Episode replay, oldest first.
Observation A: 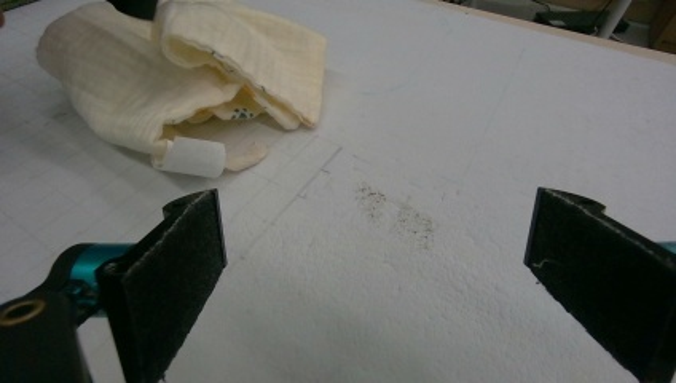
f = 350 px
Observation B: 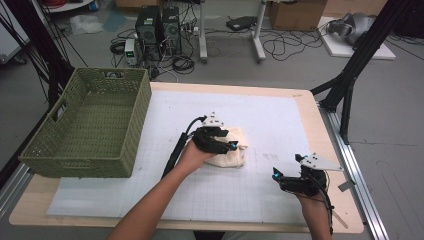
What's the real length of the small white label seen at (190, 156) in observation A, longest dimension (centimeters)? 3.0cm.
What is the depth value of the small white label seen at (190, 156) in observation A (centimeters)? 18.3cm from the camera.
